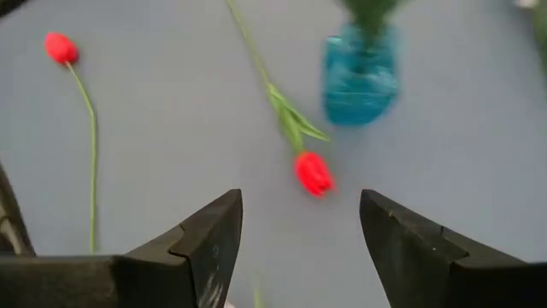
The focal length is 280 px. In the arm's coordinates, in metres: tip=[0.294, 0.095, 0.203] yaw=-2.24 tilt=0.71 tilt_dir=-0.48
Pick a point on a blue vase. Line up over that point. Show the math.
Blue vase: at (360, 78)
Going straight down, the gripper lands at: (317, 232)
Gap right in the picture ≈ 0.045 m
Gap up in the picture ≈ 0.126 m
Picture right, in the arm's axes = (cos(yaw), sin(yaw)) = (cos(-2.24), sin(-2.24)) = (-0.620, -0.784)
Picture up, in the arm's axes = (-sin(yaw), cos(yaw)) = (0.784, -0.620)
Move = gap right · picture right + gap up · picture up = 0.045 · (-0.620, -0.784) + 0.126 · (0.784, -0.620) = (0.071, -0.113) m
New position = tip + move = (0.294, 0.095) + (0.071, -0.113) = (0.365, -0.018) m
Length of the move = √(0.071² + (-0.113)²) = 0.133 m
Lined up to begin with (within 0.02 m)? 0.133 ≥ 0.02, so no
